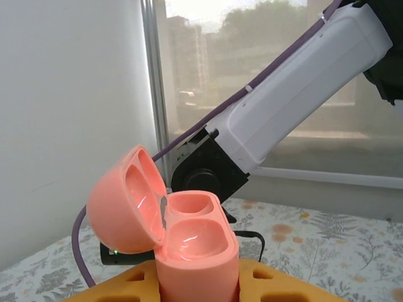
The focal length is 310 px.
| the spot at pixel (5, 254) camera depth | 64.2 cm |
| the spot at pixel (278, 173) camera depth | 90.7 cm |
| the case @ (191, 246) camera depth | 8.1 cm |
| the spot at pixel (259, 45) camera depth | 84.1 cm |
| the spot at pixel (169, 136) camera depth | 103.3 cm |
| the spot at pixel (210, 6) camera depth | 87.6 cm |
